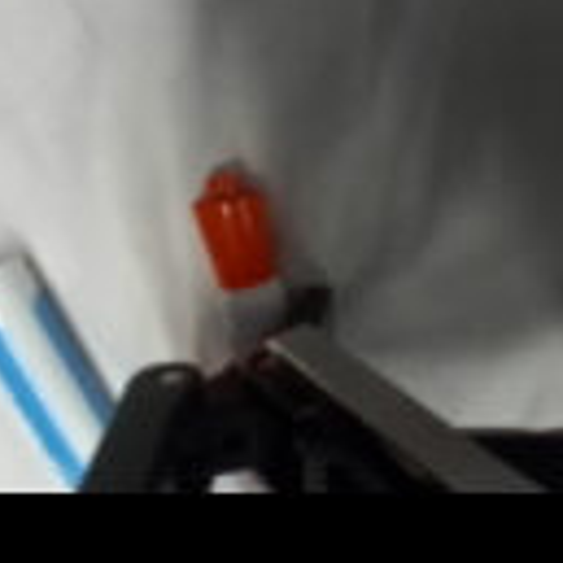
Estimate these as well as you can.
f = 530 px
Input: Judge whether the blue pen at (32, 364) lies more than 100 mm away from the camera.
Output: Yes.
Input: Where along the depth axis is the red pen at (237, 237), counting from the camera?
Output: 140 mm.
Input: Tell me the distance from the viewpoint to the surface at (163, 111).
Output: 138 mm.
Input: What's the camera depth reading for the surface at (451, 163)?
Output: 131 mm.
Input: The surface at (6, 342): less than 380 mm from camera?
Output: Yes.
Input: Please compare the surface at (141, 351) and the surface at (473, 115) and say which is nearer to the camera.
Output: The surface at (473, 115).
